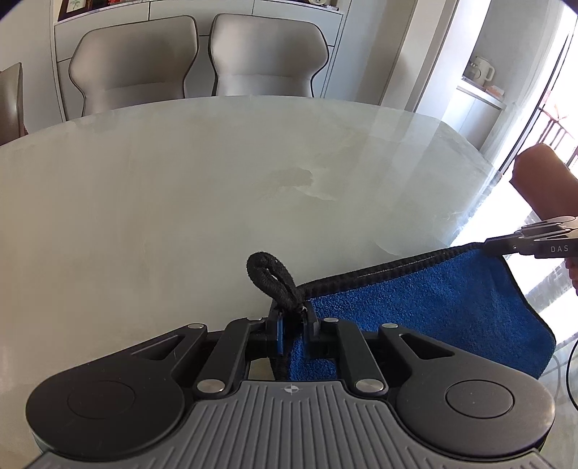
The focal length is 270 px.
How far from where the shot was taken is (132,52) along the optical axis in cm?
60.0

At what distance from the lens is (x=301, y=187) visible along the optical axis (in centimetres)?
28.8

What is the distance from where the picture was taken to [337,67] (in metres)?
1.108

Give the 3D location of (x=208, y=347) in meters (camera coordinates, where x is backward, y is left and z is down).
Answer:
(-0.087, 0.029, 0.037)

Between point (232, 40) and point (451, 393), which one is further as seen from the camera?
point (232, 40)

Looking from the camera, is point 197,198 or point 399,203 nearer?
point 197,198

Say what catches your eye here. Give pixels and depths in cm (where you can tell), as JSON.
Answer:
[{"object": "blue towel", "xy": [426, 307], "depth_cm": 20.3}, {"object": "bare forearm", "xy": [542, 184]}, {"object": "pale marble-look table", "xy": [181, 202], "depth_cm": 24.1}]

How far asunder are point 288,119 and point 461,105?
1.730 metres

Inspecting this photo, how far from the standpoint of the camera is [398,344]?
8.0 cm

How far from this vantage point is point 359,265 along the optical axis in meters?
0.234

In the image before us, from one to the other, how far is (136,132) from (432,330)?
0.421 m

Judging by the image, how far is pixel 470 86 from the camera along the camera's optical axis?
1.269m

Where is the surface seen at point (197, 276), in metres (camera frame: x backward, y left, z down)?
(-0.197, 0.072, 0.025)

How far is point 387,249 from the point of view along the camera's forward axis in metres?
0.253

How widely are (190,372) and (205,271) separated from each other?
0.449 ft

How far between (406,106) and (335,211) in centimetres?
128.2

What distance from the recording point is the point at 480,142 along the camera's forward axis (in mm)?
1786

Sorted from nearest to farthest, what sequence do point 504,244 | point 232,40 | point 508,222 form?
point 504,244
point 508,222
point 232,40
